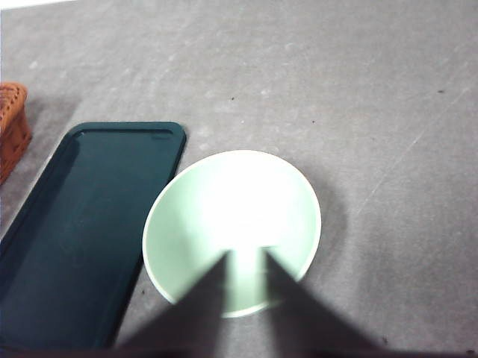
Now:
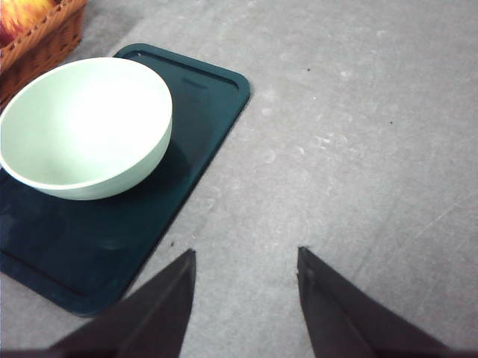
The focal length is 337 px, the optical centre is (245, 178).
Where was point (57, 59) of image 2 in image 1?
[13, 160]
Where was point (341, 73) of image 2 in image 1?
[261, 92]
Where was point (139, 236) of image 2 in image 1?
[112, 294]
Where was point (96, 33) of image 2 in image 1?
[44, 126]
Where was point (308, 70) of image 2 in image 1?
[233, 99]
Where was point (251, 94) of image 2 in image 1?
[187, 136]
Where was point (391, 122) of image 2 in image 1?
[313, 121]
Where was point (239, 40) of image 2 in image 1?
[167, 92]
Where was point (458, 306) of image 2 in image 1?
[408, 266]
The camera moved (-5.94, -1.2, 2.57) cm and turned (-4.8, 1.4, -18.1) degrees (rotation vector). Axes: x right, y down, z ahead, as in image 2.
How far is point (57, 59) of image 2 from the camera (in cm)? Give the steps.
Same point in image 1: (13, 160)
Lens distortion: small
Corrected for the turn = (13, 160) rotated by (4.8, -1.4, 18.1) degrees = (19, 56)
Parallax in x = 19 − 57 = -38 px
Pixels from centre = 19 − 245 = -226 px
Depth = (focal length × move right − pixels from centre × move ahead) ÷ parallax = (337 × (-5.94) − (-226) × 2.57) ÷ (-38) = (-2001.78 − (-580.82)) ÷ (-38) = -1420.96 ÷ (-38) = 37.4 cm
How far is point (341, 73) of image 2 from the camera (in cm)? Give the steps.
Same point in image 1: (261, 92)
Lens distortion: small
Corrected for the turn = (261, 92) rotated by (4.8, -1.4, 18.1) degrees = (284, 70)
Parallax in x = 284 − 341 = -57 px
Pixels from centre = 284 − 245 = 39 px
Depth = (focal length × move right − pixels from centre × move ahead) ÷ parallax = (337 × (-5.94) − 39 × 2.57) ÷ (-57) = (-2001.78 − 100.23) ÷ (-57) = -2102.01 ÷ (-57) = 36.9 cm
